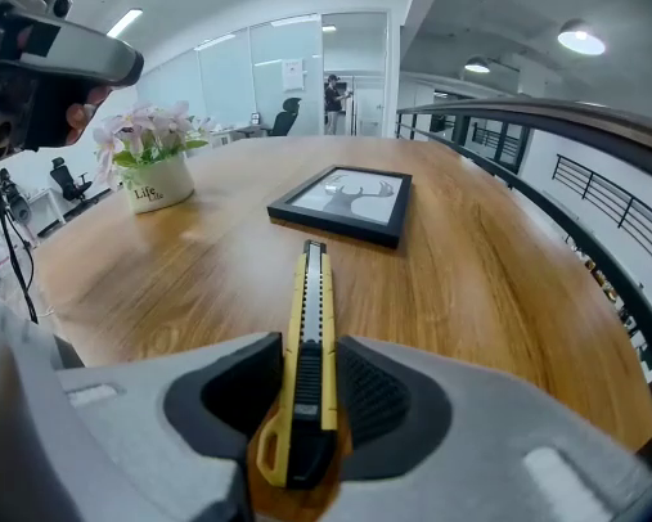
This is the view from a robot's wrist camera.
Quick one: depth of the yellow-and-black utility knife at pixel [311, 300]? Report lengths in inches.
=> 5.1in
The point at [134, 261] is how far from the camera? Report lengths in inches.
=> 6.2in
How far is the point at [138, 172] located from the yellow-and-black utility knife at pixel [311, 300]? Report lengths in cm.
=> 31.8cm
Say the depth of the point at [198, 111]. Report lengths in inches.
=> 98.6in
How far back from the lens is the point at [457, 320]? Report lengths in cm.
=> 12.3cm
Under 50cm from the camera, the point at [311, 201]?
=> yes
